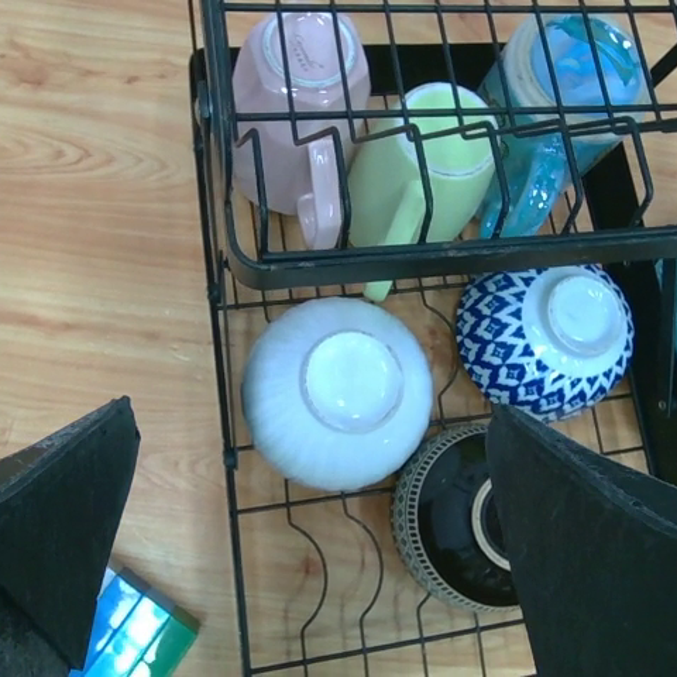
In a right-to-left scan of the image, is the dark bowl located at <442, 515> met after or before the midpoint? before
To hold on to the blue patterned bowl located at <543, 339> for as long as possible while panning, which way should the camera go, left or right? right
